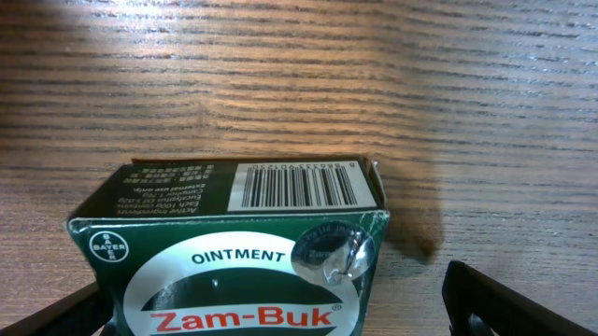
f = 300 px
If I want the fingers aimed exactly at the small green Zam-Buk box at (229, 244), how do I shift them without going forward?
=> 14 mm left, 31 mm up
